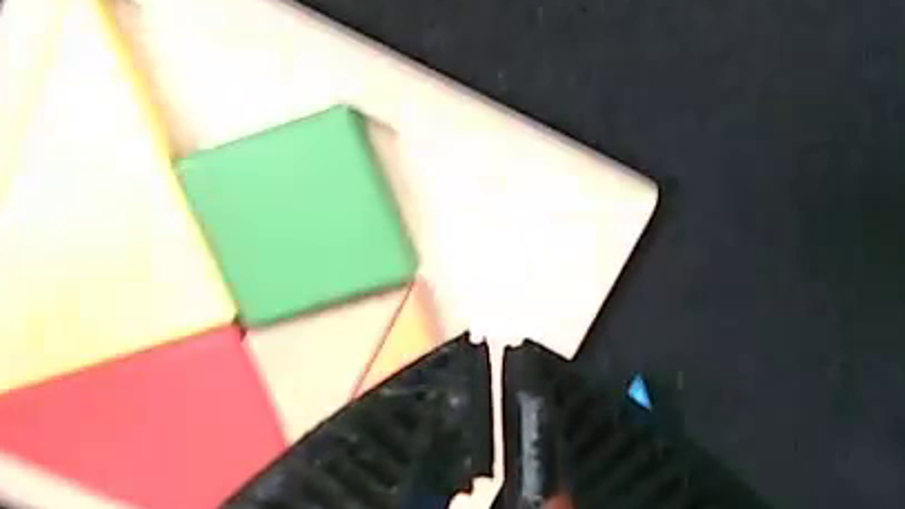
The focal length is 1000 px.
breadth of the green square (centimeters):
3.7
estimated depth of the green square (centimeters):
19.8
